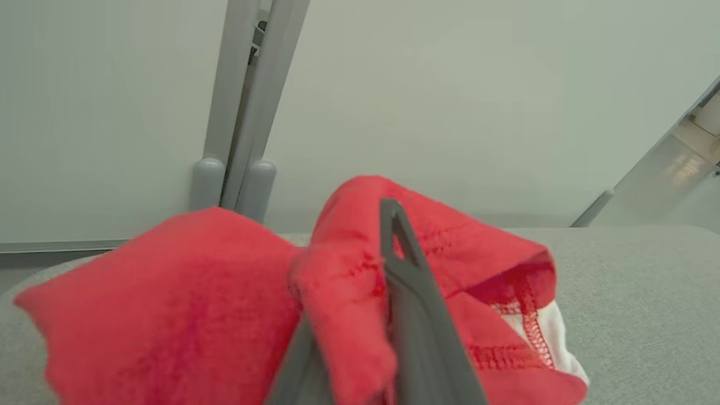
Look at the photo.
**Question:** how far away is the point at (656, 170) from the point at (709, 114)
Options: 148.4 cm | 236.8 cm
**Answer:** 148.4 cm

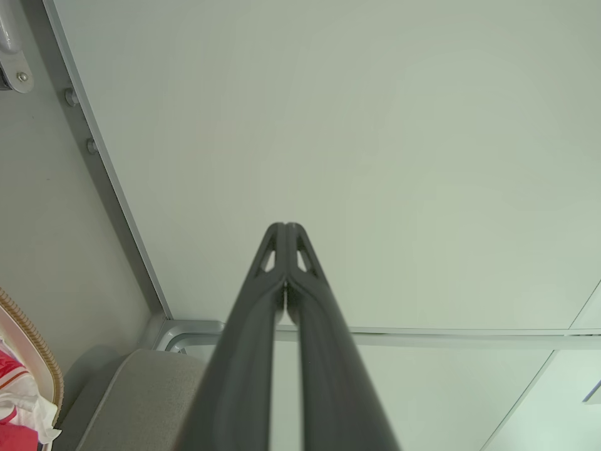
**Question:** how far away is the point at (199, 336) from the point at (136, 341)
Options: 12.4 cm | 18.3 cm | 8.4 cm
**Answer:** 18.3 cm

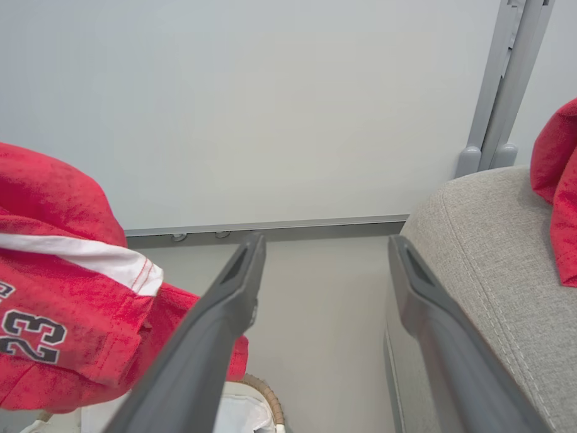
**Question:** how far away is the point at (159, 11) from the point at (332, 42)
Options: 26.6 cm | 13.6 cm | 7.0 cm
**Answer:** 26.6 cm

